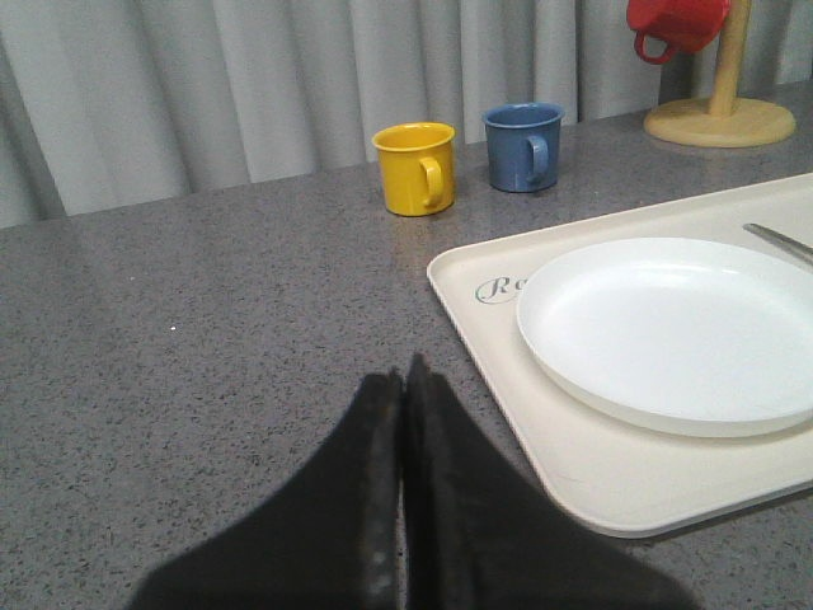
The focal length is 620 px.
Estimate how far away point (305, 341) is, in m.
0.427
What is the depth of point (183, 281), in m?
0.525
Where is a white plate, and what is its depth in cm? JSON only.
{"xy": [678, 336], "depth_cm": 38.2}
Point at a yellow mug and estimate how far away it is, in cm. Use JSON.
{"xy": [416, 159], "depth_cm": 55.8}
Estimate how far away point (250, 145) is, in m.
0.707
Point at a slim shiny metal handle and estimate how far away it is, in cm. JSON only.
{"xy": [783, 242], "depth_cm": 47.0}
